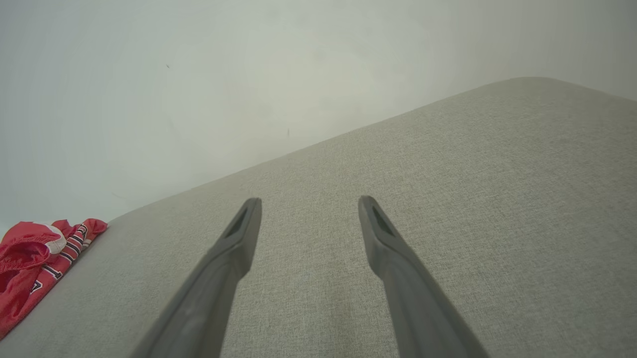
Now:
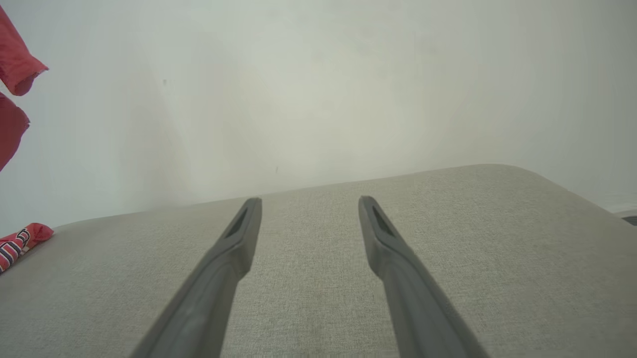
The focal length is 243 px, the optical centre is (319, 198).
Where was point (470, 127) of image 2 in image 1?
[480, 45]
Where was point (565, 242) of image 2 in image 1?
[584, 132]
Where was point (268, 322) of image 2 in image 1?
[307, 247]
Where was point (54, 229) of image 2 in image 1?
[108, 222]
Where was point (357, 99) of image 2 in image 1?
[356, 40]
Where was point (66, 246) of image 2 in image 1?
[121, 231]
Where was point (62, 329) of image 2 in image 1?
[138, 288]
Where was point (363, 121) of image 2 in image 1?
[366, 62]
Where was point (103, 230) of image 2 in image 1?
[149, 212]
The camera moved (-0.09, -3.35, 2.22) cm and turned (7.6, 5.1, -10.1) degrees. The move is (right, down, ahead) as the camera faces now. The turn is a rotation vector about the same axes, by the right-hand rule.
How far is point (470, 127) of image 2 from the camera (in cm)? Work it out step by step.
Same point in image 1: (480, 45)
Lens distortion: small
Without the rotation = (480, 45) rotated by (-7.6, -5.1, 10.1) degrees = (461, 118)
Disparity in x = 461 - 470 = -9 px, too small to triangulate
Depth by eye ≈ 54.6 cm
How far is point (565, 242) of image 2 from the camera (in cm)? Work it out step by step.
Same point in image 1: (584, 132)
Lens distortion: too large to triangulate
Depth by eye ≈ 24.1 cm
